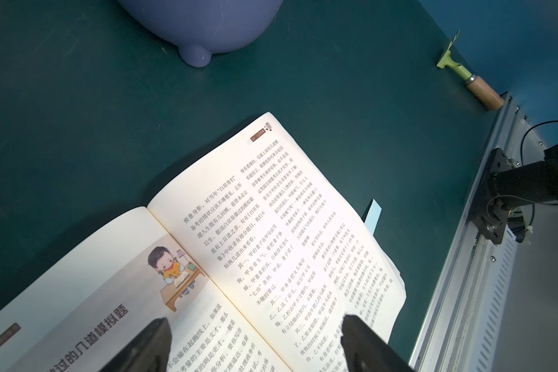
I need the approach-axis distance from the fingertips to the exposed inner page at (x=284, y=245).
3.6 inches

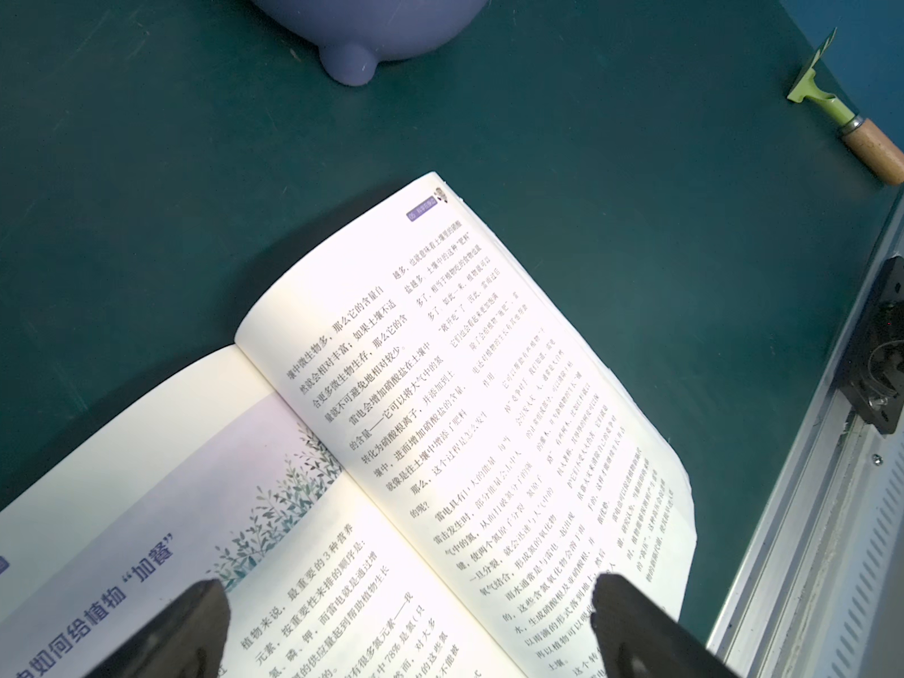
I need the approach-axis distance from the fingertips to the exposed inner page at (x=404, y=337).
3.8 inches

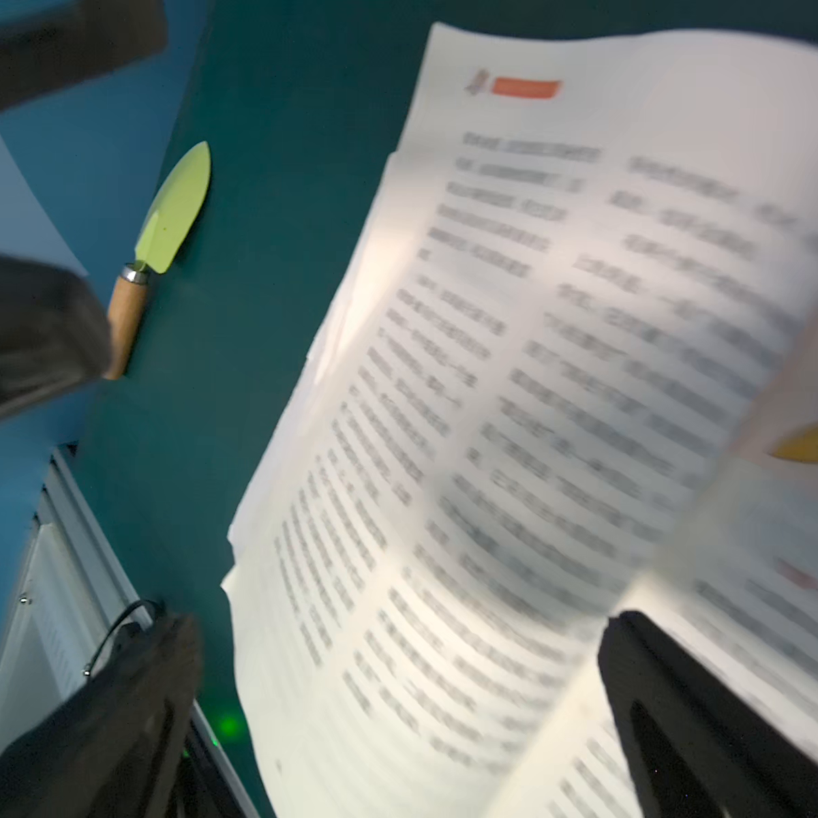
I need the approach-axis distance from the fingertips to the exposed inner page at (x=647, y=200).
3.3 inches

